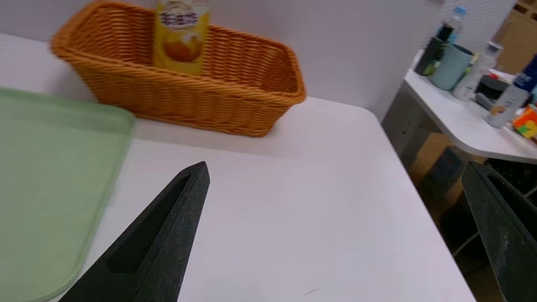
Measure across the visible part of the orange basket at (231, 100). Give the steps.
True size ≈ 27.9 cm
Edges: (52, 40), (300, 102)
Apparent size = √((300 − 52)² + (102 − 40)²) = 256 px
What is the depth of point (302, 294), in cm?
31.9
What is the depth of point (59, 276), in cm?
26.5
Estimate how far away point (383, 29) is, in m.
0.561
